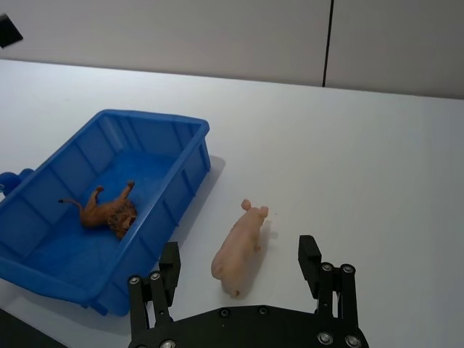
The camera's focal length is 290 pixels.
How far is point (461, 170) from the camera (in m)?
0.350
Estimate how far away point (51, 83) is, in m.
0.677
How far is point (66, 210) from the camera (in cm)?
38.0
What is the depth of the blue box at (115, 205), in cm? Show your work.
Real span ≈ 18.0 cm
Opposite edges: (42, 164), (169, 236)
Span in pixels = √((169 - 42)² + (236 - 164)²) = 146 px
Distance from the camera = focal length · real span / span in pixels = 290 · 18.0 / 146 = 35.8 cm
